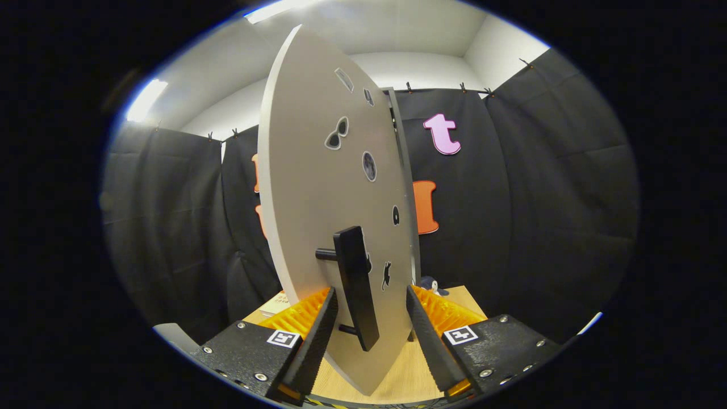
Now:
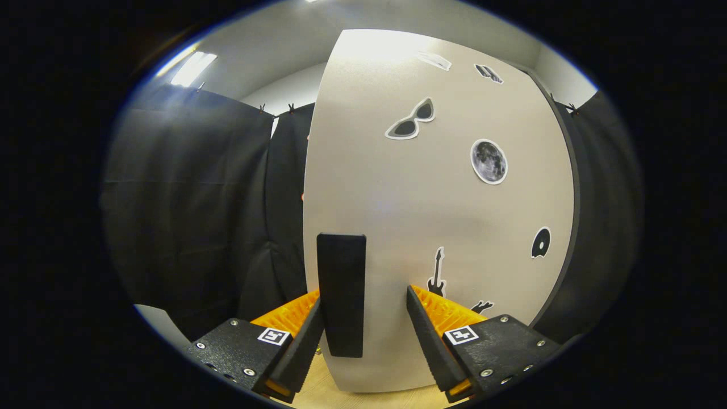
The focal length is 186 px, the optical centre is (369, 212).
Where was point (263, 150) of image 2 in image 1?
[218, 174]
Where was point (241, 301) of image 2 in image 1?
[229, 306]
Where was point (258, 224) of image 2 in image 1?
[226, 238]
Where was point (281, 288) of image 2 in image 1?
[257, 290]
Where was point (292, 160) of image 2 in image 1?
[242, 180]
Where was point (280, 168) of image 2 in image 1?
[234, 189]
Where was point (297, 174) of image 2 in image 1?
[248, 191]
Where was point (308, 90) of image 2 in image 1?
[247, 112]
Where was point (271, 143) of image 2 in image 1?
[223, 167]
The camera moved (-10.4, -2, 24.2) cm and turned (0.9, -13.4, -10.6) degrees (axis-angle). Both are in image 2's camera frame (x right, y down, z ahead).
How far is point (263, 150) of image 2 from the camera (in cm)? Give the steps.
In image 1: (218, 174)
Lens distortion: too large to triangulate
Depth by eye ~ 94.9 cm
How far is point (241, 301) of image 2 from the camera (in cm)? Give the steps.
In image 1: (229, 306)
Lens distortion: too large to triangulate
Depth by eye ~ 78.0 cm
